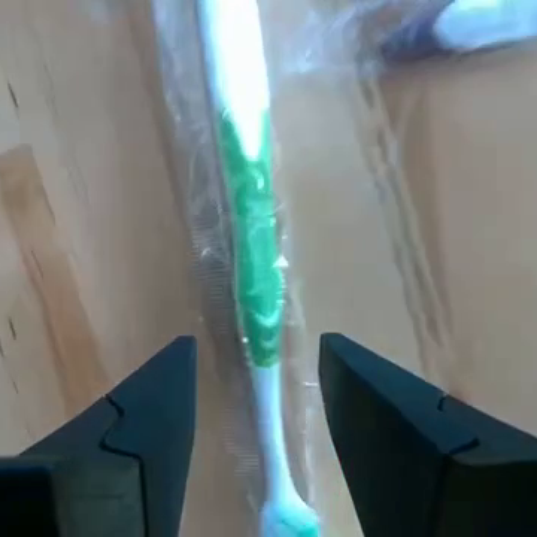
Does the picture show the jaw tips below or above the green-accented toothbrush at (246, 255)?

below

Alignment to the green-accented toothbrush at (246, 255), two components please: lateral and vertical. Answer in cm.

0.5 left, then 2.1 up

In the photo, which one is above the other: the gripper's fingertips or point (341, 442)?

the gripper's fingertips

